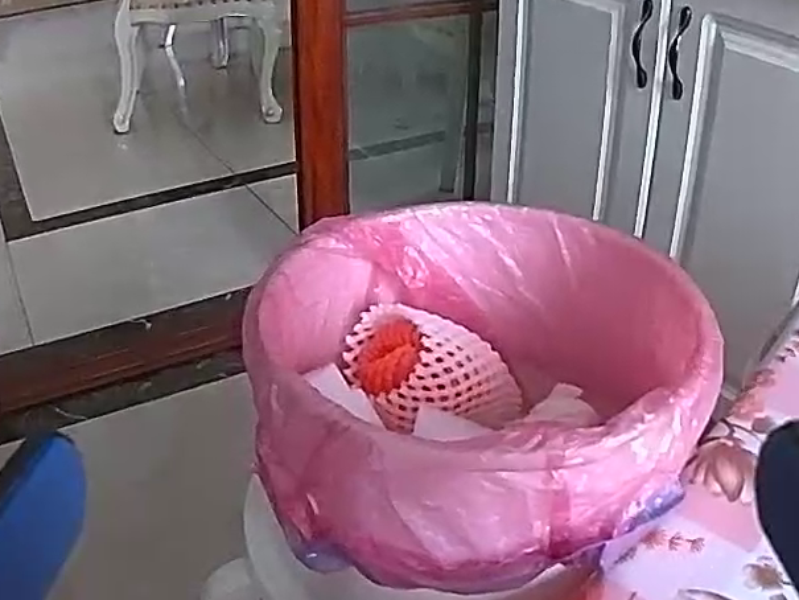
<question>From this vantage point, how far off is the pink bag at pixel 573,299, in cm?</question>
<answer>51.8 centimeters.</answer>
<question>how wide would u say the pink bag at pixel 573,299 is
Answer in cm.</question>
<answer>22.0 centimeters.</answer>
